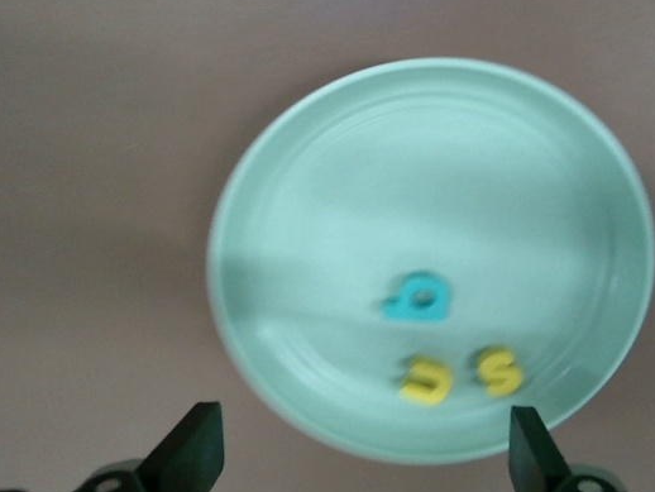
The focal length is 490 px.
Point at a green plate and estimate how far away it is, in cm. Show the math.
Location: (551, 161)
Opposite edges: (230, 354), (632, 166)
Apparent span = sqrt((632 - 230)^2 + (354 - 166)^2) = 444 px
Real span: about 19.9 cm
Distance from the camera = focal length * real span / apparent span = 490 * 19.9 / 444 = 22.0 cm
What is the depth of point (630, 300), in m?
0.229
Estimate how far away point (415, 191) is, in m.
0.227
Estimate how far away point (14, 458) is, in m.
0.286
